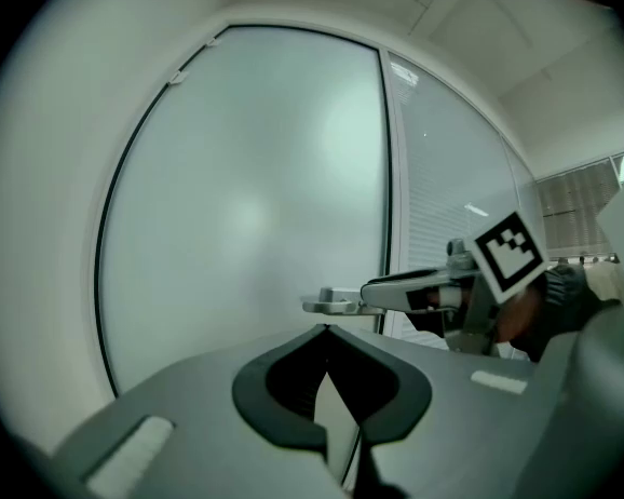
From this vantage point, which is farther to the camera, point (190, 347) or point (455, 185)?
point (455, 185)

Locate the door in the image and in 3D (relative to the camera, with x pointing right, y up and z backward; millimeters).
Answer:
[249, 191], at (-150, 138, -369)

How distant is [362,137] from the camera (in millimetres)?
418

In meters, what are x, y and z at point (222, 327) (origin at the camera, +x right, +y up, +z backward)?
(-0.214, -0.185, -0.344)

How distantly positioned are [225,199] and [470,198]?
85.5cm

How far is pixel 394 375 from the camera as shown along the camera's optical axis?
2.06 inches

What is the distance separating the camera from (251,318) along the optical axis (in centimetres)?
35.4

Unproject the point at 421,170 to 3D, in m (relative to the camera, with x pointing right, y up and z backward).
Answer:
(0.353, 0.262, -0.433)

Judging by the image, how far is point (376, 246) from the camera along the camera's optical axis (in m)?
0.403

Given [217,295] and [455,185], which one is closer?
[217,295]

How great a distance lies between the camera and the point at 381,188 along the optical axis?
415 mm

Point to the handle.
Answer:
(330, 299)

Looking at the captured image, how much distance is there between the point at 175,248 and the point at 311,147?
1.412 ft

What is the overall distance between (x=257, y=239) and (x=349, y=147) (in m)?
0.353

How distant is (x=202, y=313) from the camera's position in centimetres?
33.8

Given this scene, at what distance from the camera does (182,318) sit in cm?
33.0

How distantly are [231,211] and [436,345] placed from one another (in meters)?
0.710

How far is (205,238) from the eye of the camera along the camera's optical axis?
350 millimetres
